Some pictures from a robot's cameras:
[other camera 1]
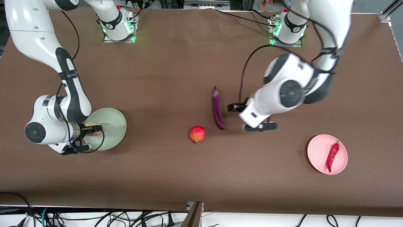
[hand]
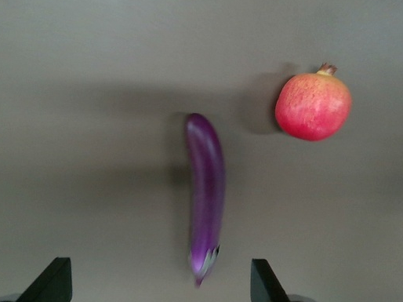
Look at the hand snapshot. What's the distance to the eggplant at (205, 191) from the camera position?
36.6 cm
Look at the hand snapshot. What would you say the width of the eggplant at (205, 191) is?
4.0 cm
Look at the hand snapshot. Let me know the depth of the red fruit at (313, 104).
31.7 cm
